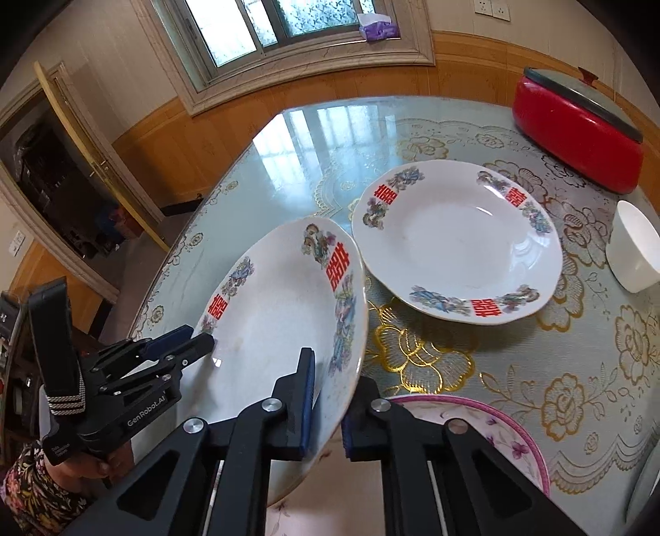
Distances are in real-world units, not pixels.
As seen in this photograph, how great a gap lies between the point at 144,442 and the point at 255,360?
6.98 inches

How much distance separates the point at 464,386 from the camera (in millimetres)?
158

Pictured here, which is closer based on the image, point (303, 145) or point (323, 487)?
point (323, 487)

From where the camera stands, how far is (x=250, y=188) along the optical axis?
1.212 feet

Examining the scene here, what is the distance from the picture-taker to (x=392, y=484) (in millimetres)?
47

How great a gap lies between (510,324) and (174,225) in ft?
7.985

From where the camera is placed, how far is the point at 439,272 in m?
0.211

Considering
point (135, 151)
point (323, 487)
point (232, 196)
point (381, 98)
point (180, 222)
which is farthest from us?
point (180, 222)

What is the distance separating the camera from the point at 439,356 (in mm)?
176

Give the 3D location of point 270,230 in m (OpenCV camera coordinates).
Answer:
(-0.067, -0.069, 0.298)

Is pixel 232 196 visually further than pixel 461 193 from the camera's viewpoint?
Yes

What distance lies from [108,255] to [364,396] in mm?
3459

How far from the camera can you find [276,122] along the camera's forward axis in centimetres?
53.5

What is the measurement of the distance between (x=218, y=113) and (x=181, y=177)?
0.741 metres

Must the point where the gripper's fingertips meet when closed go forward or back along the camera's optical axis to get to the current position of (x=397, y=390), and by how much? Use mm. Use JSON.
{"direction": "forward", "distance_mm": 41}

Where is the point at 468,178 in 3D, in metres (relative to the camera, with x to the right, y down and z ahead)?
(0.158, -0.120, 0.229)

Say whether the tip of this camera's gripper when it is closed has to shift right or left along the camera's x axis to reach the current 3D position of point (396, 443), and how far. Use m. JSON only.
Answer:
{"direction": "right", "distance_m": 0.019}

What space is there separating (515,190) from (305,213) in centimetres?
24.8

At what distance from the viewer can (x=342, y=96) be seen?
3.213ft

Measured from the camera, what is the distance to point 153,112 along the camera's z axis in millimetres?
1112

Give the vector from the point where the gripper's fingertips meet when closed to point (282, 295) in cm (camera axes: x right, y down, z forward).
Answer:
(-3.2, -3.1, 5.1)

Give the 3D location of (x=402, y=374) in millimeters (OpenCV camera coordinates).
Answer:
(58, 66, 177)

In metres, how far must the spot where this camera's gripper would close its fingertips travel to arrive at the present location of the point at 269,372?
0.056

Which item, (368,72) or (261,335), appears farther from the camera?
(368,72)

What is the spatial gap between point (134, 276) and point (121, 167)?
103.0cm

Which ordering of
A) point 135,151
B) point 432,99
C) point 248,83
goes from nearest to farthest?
point 432,99, point 248,83, point 135,151

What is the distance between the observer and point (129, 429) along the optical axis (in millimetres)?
98
